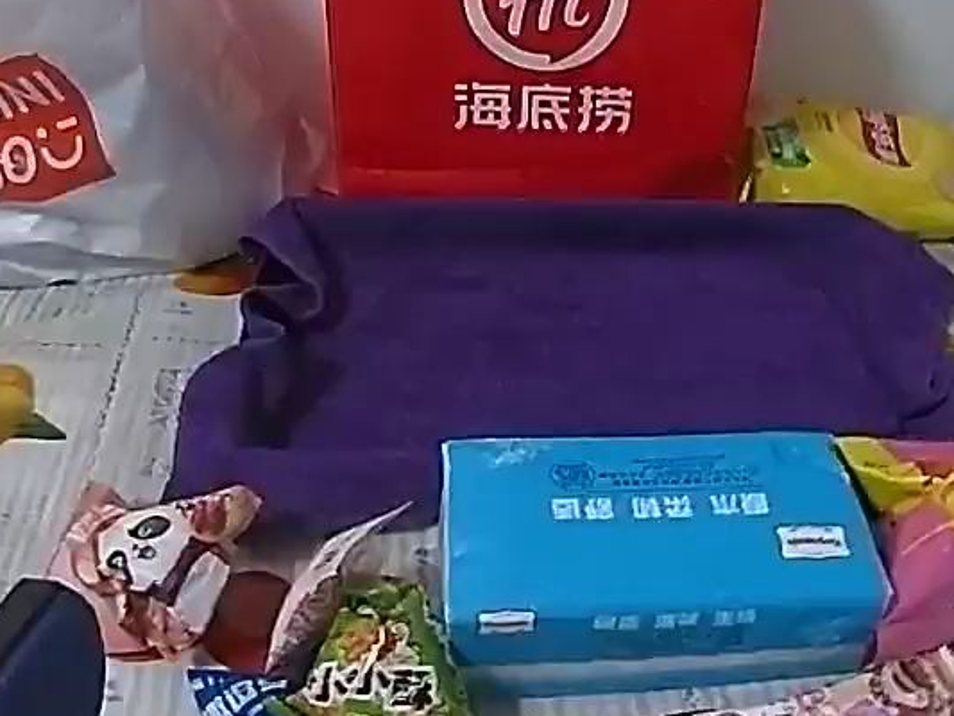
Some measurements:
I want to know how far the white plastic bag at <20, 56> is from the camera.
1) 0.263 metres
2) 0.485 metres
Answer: 2
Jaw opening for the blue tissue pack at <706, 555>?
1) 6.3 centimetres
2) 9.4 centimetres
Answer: 2
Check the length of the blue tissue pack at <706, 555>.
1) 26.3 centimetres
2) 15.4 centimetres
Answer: 2
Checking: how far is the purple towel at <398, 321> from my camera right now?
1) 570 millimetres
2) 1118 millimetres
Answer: 1
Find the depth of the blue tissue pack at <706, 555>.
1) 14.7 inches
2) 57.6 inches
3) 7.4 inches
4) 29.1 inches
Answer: 1
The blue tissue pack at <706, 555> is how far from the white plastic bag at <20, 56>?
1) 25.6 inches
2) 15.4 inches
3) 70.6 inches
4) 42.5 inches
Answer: 2
